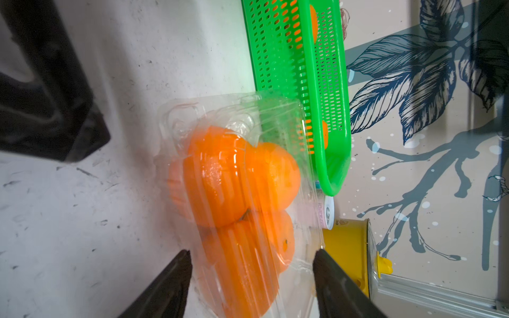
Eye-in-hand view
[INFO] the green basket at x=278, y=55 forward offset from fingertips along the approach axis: 8.5in
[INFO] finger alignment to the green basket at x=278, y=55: 1.3in to the right, then 3.7in up
